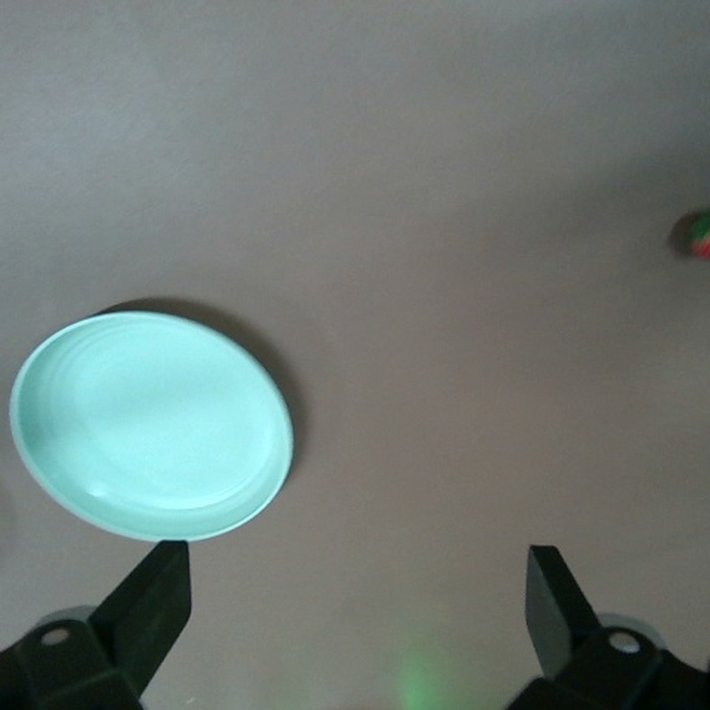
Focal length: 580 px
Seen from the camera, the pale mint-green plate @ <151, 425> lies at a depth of 43.5cm.
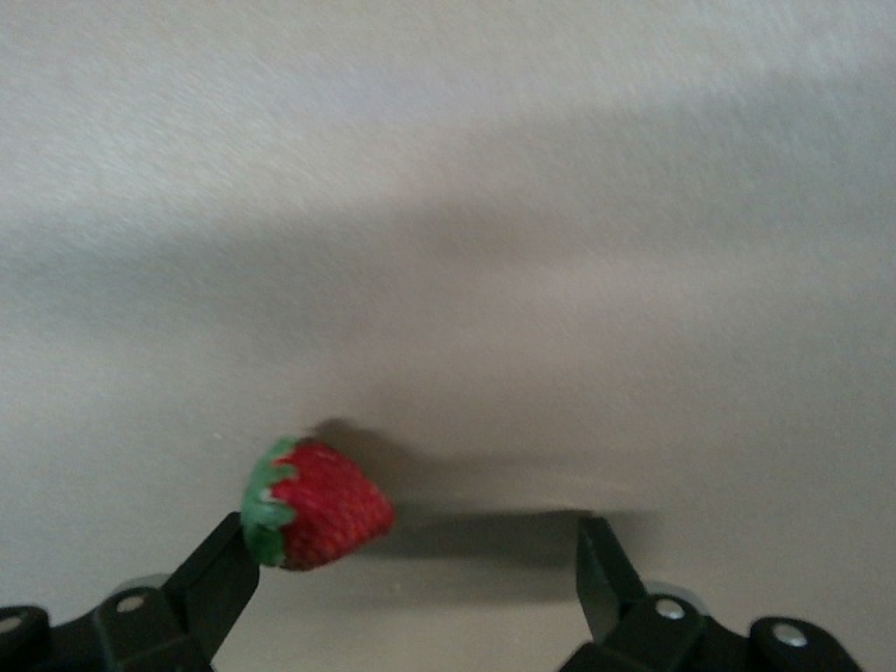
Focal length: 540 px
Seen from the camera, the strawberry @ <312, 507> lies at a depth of 12.6cm.
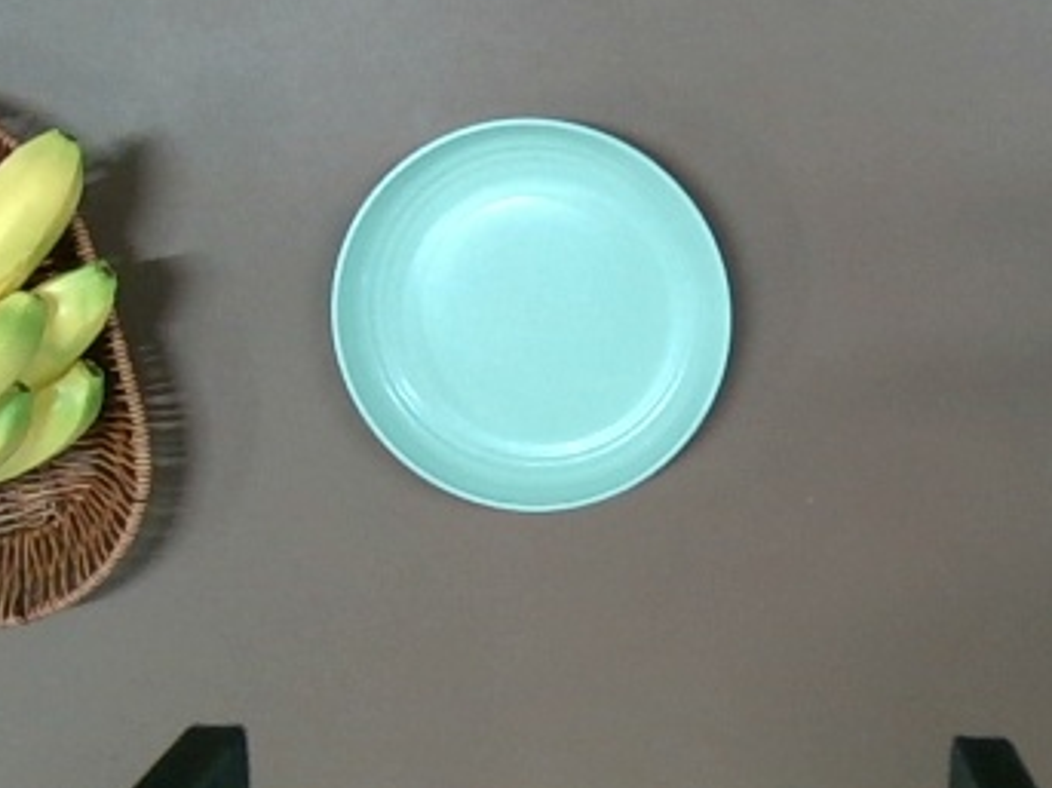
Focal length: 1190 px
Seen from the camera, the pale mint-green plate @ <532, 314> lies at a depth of 60.8cm.
